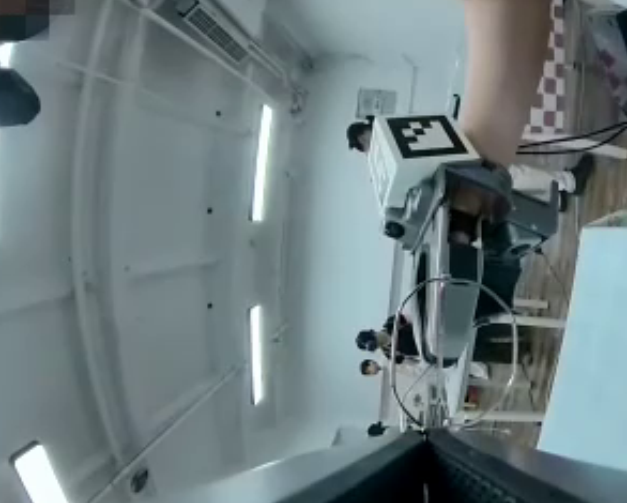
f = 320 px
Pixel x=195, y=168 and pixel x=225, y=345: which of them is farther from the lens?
Pixel x=225, y=345
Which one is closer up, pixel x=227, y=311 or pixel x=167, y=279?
Pixel x=167, y=279
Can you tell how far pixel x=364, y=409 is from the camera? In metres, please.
4.89m
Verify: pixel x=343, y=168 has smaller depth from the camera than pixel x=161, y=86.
No
